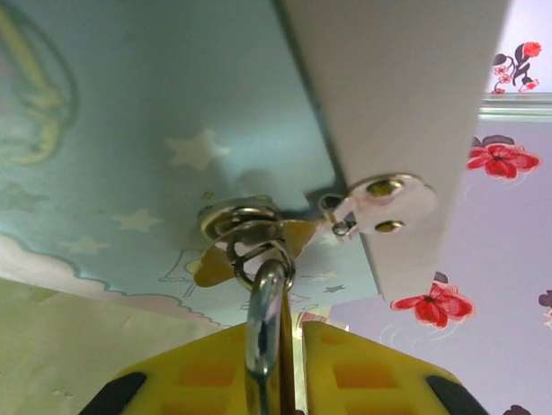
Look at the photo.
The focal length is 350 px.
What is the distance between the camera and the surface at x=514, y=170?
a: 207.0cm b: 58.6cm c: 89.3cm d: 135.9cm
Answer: b
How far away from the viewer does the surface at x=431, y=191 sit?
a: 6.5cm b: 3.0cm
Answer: a
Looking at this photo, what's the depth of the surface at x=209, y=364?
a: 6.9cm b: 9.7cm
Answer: a
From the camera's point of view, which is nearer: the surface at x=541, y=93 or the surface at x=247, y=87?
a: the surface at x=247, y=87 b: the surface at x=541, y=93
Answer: a
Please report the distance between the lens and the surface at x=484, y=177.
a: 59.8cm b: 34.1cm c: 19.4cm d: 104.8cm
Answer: a
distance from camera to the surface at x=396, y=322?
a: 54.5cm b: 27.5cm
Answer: a
